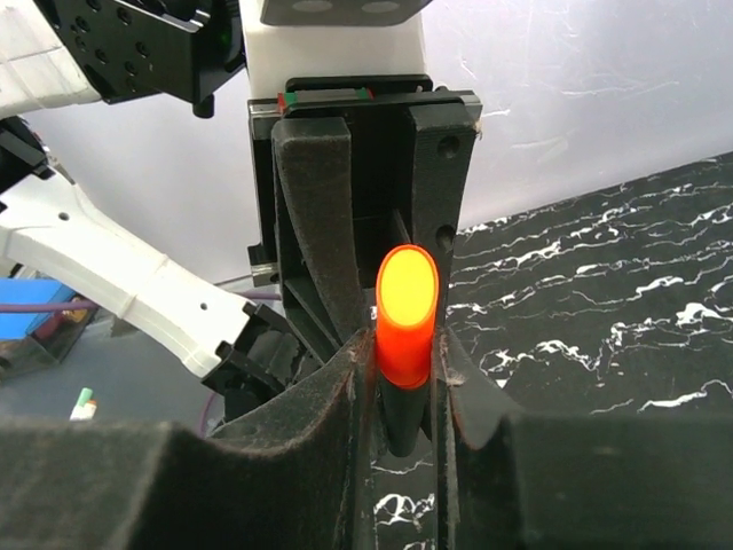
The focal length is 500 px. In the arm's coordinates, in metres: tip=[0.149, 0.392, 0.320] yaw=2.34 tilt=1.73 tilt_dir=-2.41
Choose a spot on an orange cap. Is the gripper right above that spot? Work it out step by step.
Orange cap: pixel (407, 285)
Going straight down, the gripper lands at: (426, 399)
Error right in the picture ≈ 0.010 m (as if seen from straight overhead; perspective puts the point's pixel left of the landing spot)
Error up in the picture ≈ -0.008 m (as if seen from straight overhead; perspective puts the point's pixel above the landing spot)
Picture right, in the arm's axes = (cos(yaw), sin(yaw)) = (cos(2.34), sin(2.34)) = (-0.696, 0.718)
Picture up, in the arm's axes = (-sin(yaw), cos(yaw)) = (-0.718, -0.696)
Move = error right · picture right + error up · picture up = 0.010 · (-0.696, 0.718) + (-0.008) · (-0.718, -0.696) = (-0.001, 0.013) m
Goal = tip + move = (0.149, 0.392) + (-0.001, 0.013) = (0.148, 0.405) m
Distance to move = √((-0.001)² + 0.013²) = 0.013 m
Lined up (within 0.02 m)? 0.013 < 0.02, so yes
